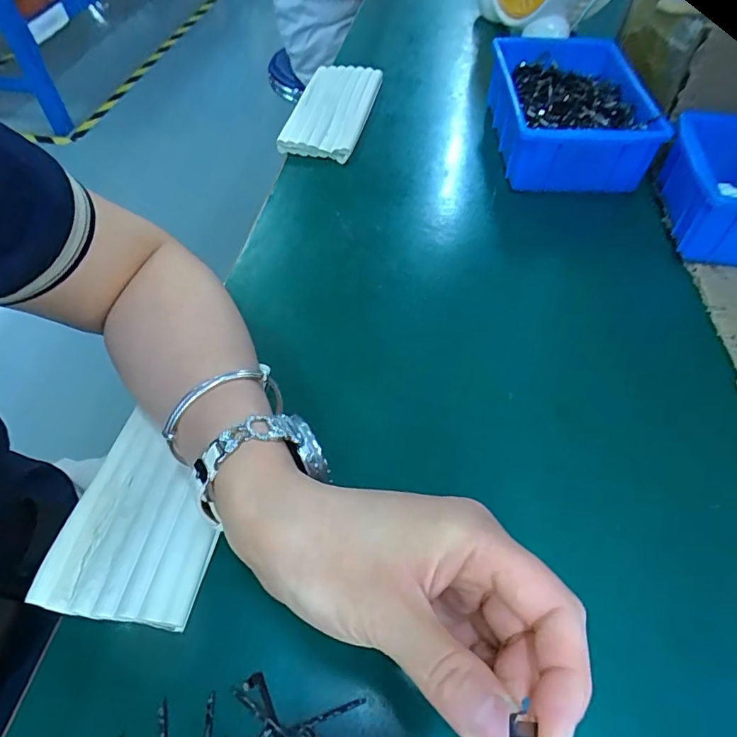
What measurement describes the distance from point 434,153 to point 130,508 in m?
0.434

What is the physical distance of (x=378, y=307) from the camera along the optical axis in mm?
401

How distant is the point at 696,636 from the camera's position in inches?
10.24

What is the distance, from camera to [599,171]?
45.8 cm

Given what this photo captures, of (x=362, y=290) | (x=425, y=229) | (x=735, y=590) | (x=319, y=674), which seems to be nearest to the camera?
(x=319, y=674)

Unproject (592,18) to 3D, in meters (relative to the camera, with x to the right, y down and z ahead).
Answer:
(0.272, -0.425, 0.609)

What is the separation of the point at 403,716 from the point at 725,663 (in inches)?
6.41

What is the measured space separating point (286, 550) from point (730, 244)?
1.360 feet

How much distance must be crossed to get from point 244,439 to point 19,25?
256.4cm

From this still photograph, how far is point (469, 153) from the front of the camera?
1.772 feet

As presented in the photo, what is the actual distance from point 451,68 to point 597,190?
29.5 centimetres

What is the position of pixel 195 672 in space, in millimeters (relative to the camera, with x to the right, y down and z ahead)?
(-84, 148, 244)

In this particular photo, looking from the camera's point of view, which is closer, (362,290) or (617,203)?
(362,290)

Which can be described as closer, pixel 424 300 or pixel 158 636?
pixel 158 636

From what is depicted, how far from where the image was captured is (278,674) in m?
0.245

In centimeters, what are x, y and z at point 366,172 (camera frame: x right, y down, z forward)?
(-0.3, -19.9, 51.0)

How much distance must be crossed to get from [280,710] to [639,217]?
1.546ft

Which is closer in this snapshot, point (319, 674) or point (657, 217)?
point (319, 674)

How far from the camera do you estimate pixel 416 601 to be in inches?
6.68

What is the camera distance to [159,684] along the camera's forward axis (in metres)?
0.240

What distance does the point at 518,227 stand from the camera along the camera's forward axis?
445 mm

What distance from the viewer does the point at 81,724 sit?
0.238 m

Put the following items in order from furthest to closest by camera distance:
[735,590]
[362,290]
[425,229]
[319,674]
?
[425,229] → [362,290] → [735,590] → [319,674]
